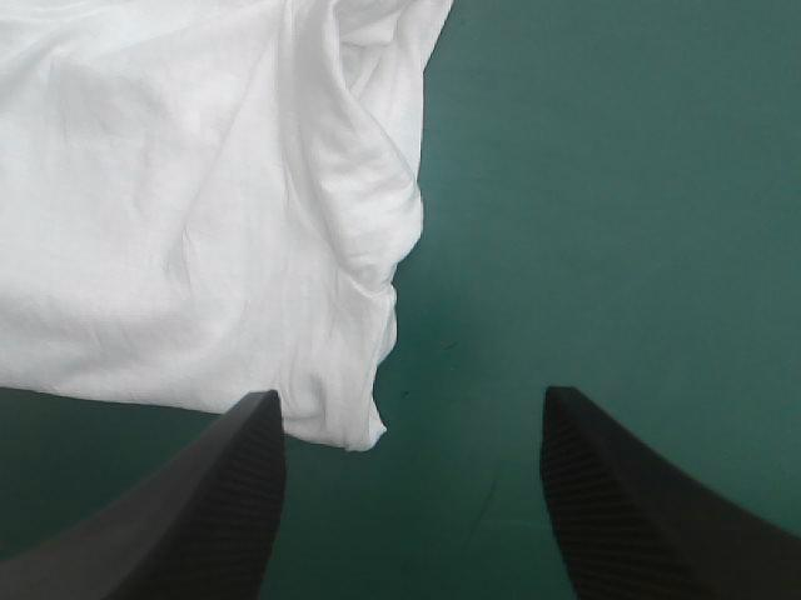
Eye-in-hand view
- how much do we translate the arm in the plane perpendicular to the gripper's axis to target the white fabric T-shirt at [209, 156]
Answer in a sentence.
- You point straight at the white fabric T-shirt at [209, 156] after moving 9.1 centimeters left and 2.1 centimeters up.
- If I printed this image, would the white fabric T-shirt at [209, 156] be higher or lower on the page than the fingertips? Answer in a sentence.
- In the image, the white fabric T-shirt at [209, 156] appears higher than the fingertips.
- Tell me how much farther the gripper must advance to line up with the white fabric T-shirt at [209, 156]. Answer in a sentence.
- The forward offset of the white fabric T-shirt at [209, 156] from the gripper's fingertips along the gripper's axis is 18.7 centimeters.
